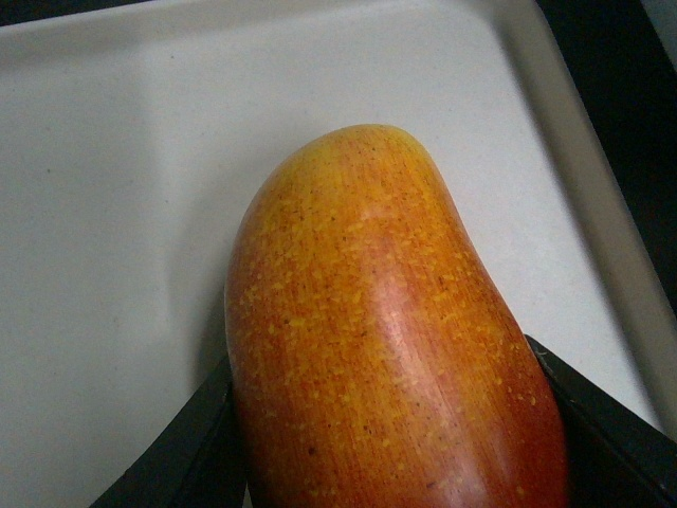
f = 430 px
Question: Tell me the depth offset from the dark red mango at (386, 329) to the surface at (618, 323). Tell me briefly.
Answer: by 5.7 cm

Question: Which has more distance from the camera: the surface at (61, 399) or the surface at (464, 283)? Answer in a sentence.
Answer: The surface at (61, 399) is deeper.

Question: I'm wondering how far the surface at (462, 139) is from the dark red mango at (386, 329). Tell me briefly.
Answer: ~9.0 cm

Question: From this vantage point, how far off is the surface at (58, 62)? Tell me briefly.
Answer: About 12.9 cm.

